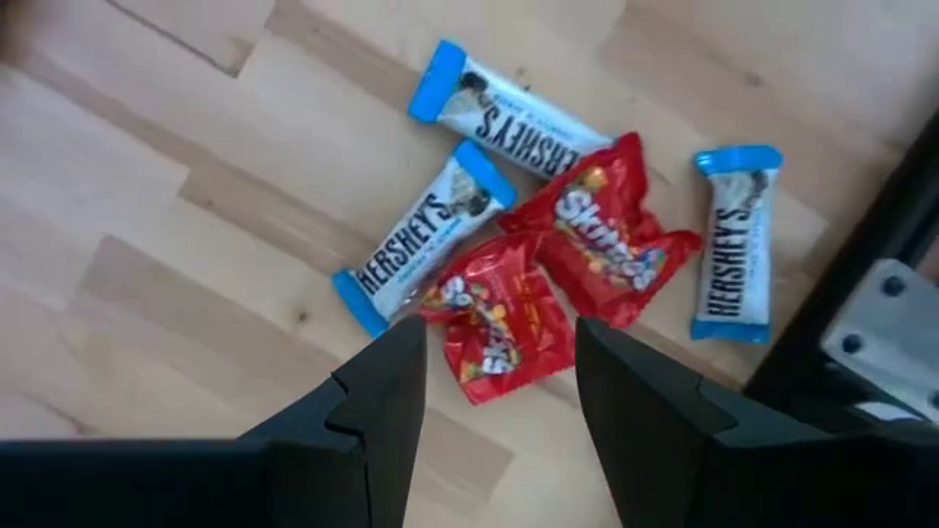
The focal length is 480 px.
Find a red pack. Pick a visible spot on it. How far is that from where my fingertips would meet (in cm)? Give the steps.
Where the fingertips would meet: at (513, 342), depth ≈ 10.9 cm
Red pack: at (611, 257), depth ≈ 20.7 cm
Ahead = object depth - fingertip depth = 20.7 - 10.9 = 9.8 cm
Right of the fingertips ≈ 5.2 cm
Down from the fingertips ≈ -2.0 cm
Distance = √(ahead² + right² + down²) = √(9.8² + 5.2² + (-2.0)²) = 11.3 cm
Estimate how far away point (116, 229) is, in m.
0.211
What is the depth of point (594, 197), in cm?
19.9
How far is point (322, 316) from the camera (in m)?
0.222
